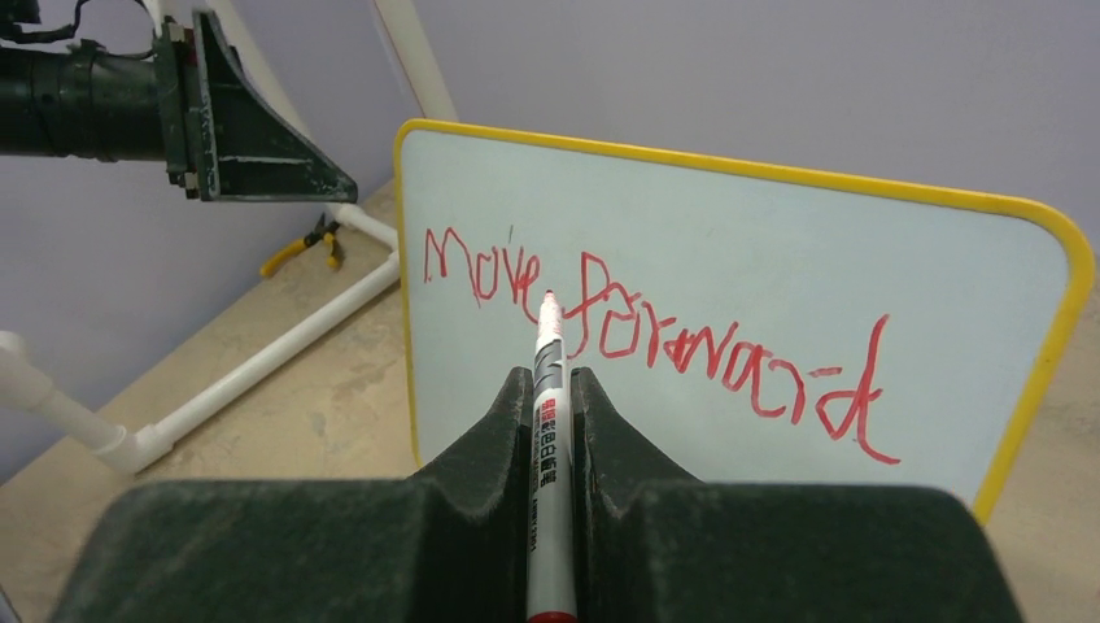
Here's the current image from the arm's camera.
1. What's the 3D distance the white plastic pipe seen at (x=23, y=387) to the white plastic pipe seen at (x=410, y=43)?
about 0.427 m
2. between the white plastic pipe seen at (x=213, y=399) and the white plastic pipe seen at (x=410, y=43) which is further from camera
the white plastic pipe seen at (x=213, y=399)
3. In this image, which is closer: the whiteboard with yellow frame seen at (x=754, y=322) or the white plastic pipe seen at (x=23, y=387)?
the whiteboard with yellow frame
